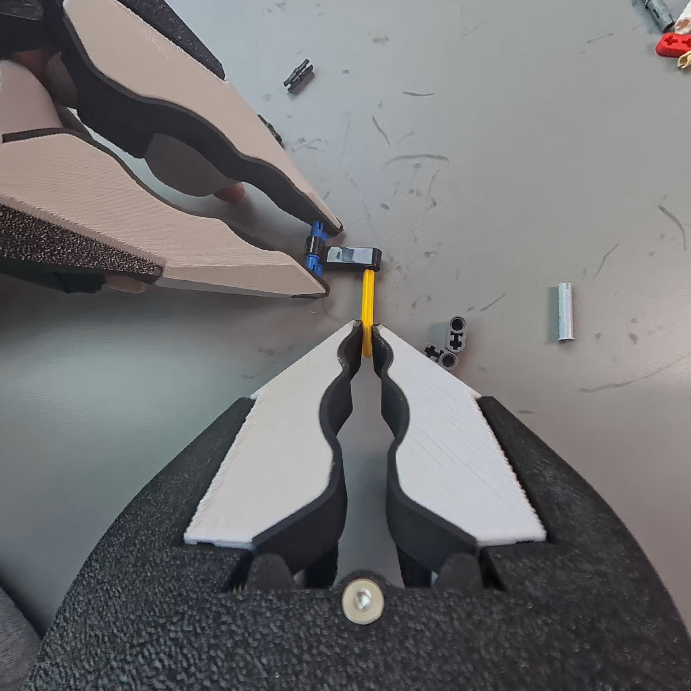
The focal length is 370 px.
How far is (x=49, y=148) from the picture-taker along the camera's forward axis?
10.3cm

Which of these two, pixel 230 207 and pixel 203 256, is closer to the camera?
pixel 203 256

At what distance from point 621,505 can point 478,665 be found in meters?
0.128

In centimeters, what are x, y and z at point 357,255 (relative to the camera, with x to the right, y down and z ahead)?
(0.6, -3.7, 16.0)

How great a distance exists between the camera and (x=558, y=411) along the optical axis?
14.2 centimetres

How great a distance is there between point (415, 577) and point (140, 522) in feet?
0.371

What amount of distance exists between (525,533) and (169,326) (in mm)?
165

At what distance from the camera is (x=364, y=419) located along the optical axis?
0.154 meters

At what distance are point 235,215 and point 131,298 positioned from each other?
0.062 m

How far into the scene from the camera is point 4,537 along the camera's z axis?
0.169 meters

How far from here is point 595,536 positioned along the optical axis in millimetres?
60

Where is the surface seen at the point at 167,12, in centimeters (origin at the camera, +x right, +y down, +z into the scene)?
(-5.4, -10.2, 12.4)

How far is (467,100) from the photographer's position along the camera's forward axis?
0.573 feet

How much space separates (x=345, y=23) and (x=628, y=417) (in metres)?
0.225

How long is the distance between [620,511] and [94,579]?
0.164 metres

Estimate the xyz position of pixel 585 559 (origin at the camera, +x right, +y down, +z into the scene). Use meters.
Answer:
(0.040, 0.035, 0.057)

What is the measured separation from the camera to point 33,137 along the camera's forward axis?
101mm

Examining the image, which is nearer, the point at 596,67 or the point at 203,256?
the point at 203,256

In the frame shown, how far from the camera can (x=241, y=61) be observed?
0.198 metres

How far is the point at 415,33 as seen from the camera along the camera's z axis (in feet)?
0.609
